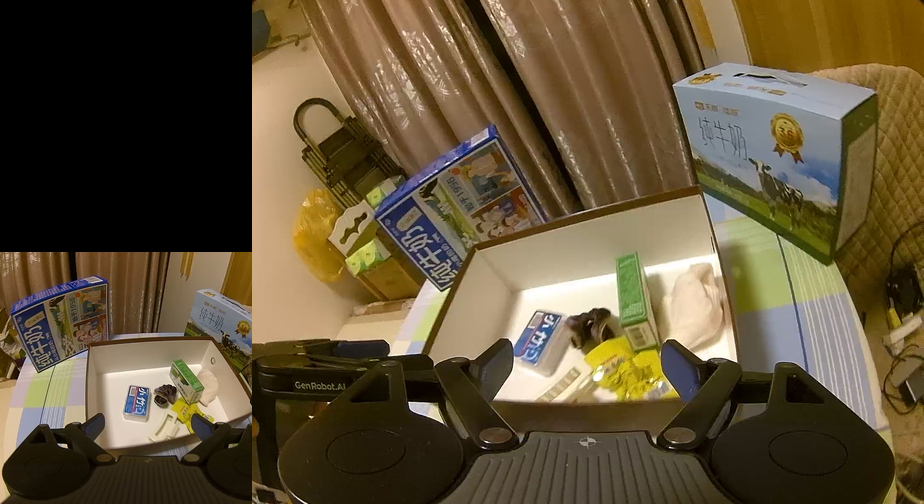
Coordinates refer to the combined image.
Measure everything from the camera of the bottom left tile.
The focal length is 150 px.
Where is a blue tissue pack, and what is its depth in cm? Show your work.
Location: (137, 403)
Opposite edges: (134, 420), (138, 386)
Apparent size = √((138 - 134)² + (420 - 386)²) = 34 px
Actual size ≈ 8.4 cm
Distance = focal length × actual size / apparent size = 150 × 8.4 / 34 = 37.1 cm
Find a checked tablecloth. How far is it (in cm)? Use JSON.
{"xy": [42, 392], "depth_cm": 35.4}
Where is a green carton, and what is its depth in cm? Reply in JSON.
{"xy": [187, 380], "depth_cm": 35.8}
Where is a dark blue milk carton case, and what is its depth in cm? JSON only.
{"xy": [62, 322], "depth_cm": 34.1}
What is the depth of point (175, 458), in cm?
6.0
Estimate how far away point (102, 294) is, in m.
0.36
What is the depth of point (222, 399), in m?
0.39
